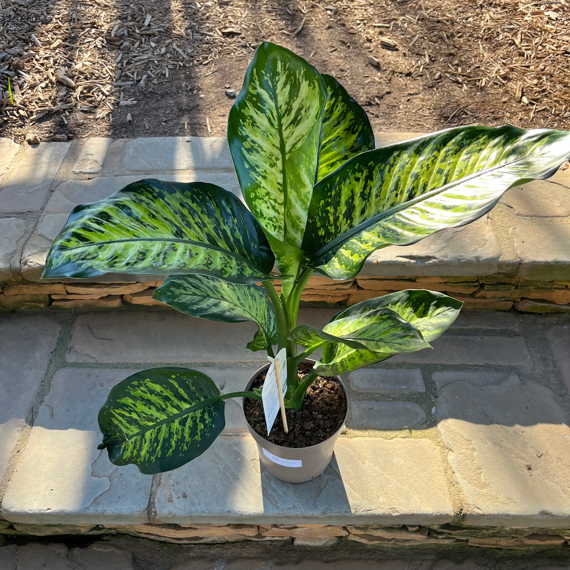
the tan nursery pot seen at x=294, y=456 or the leaf midrib seen at x=402, y=207 in front:
the leaf midrib
the plant tag seen at x=272, y=388 actual length:
11 centimeters
the stone slab seen at x=314, y=497 size along longest axis:
47 centimeters
